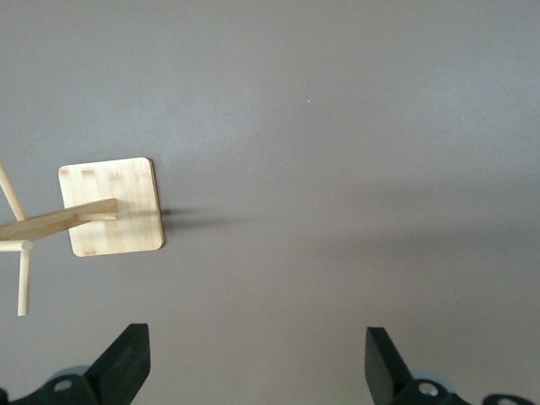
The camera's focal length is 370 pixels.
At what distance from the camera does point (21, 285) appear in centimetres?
41 cm
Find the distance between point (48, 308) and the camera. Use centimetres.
67 cm
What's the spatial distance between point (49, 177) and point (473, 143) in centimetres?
72 cm
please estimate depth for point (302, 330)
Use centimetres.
66 cm
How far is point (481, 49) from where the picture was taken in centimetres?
58 cm
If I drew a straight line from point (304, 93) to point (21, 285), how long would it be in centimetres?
47 cm
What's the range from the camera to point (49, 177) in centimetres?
64 cm
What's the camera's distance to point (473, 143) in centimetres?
60 cm
